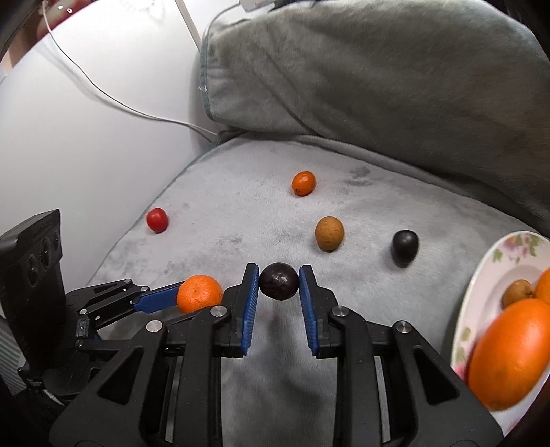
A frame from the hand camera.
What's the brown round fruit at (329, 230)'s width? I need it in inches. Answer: Looks like 1.0 in.
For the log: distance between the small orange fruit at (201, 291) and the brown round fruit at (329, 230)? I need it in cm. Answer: Looks like 10.9 cm.
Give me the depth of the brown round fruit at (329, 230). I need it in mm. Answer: It's about 166 mm away.
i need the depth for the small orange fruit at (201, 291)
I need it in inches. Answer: I'd say 5.5 in.
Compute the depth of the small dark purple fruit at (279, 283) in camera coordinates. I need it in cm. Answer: Estimated at 11.9 cm.
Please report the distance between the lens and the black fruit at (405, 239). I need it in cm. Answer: Estimated at 13.5 cm.
